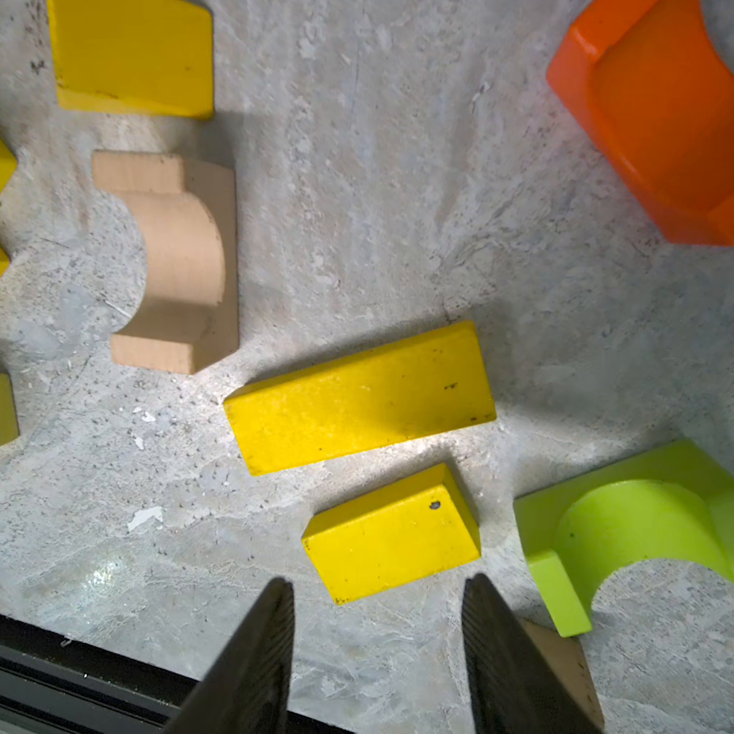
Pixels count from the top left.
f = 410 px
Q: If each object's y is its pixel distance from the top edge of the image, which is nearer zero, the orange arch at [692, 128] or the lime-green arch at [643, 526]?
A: The orange arch
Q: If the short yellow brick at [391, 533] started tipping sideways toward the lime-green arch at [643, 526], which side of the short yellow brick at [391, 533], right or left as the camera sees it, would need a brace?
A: Right
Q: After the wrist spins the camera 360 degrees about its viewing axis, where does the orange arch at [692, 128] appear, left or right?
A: Right
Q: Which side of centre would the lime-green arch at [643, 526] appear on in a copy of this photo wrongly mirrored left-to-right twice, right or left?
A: Right
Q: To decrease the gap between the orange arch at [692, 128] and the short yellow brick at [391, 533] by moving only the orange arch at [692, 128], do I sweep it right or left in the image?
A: Left
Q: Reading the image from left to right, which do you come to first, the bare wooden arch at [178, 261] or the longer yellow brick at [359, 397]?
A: The bare wooden arch
